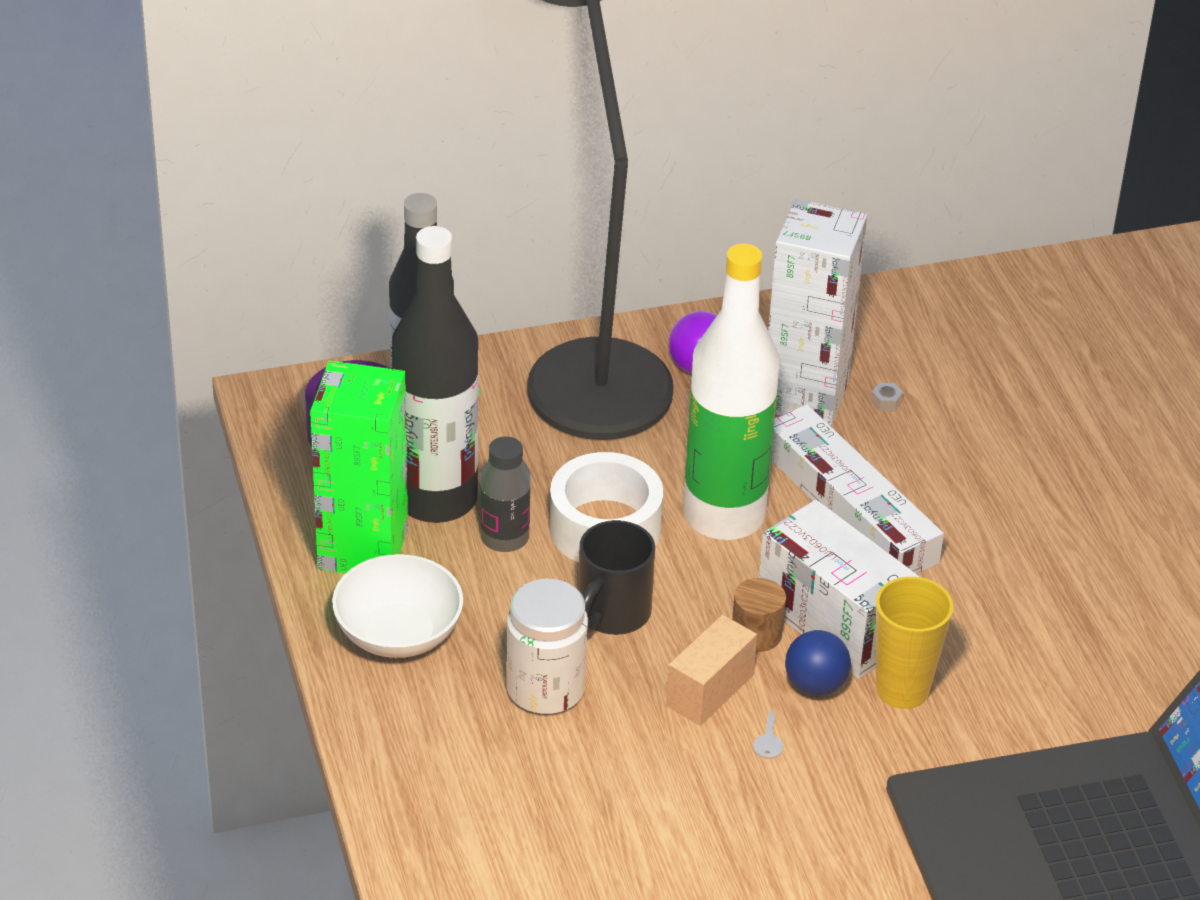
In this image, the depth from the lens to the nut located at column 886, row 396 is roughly 2.92 metres.
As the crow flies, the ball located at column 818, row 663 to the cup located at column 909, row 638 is 0.09 metres.
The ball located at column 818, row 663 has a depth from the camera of 2.59 metres.
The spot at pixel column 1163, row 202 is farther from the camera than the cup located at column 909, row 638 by 1.57 metres.
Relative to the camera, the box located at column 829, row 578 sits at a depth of 2.62 metres.
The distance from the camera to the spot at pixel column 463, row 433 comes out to 2.71 metres.
